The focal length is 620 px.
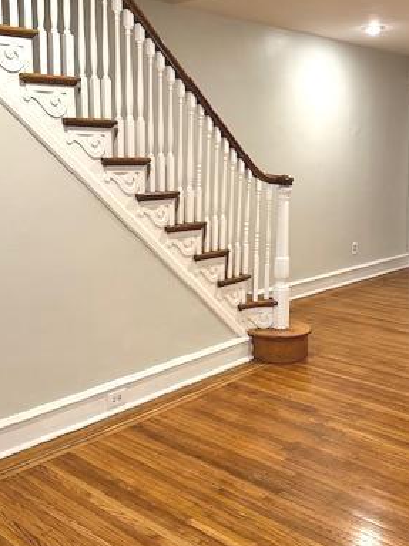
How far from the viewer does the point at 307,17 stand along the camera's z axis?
4737 millimetres

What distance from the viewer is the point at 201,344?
385 centimetres

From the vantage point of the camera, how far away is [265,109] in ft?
17.1

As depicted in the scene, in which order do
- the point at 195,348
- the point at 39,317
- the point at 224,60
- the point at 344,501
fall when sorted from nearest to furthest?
the point at 344,501
the point at 39,317
the point at 195,348
the point at 224,60

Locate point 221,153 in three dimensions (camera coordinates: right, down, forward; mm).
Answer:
(110, -772, 3922)

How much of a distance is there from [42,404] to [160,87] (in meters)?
1.77

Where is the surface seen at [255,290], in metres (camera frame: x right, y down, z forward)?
(0.35, 0.11, 4.24)

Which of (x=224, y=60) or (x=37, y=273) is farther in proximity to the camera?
(x=224, y=60)

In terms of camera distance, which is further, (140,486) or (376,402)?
(376,402)

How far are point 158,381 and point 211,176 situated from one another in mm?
1485

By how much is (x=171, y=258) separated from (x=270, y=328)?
104 cm

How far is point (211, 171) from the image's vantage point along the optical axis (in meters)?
4.24

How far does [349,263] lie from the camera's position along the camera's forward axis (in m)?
6.36

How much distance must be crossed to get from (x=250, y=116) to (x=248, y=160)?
49.0 inches

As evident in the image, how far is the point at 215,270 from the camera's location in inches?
151

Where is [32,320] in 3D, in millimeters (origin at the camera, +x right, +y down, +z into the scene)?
(-804, 214, 2985)

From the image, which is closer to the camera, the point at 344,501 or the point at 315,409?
the point at 344,501

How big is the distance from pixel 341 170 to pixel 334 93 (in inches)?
30.2

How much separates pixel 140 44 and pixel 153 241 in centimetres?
107

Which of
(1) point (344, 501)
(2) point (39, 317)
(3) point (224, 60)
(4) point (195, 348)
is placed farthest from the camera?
(3) point (224, 60)

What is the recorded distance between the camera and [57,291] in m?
3.06

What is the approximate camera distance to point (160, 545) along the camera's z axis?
230 centimetres

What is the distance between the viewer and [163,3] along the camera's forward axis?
430cm
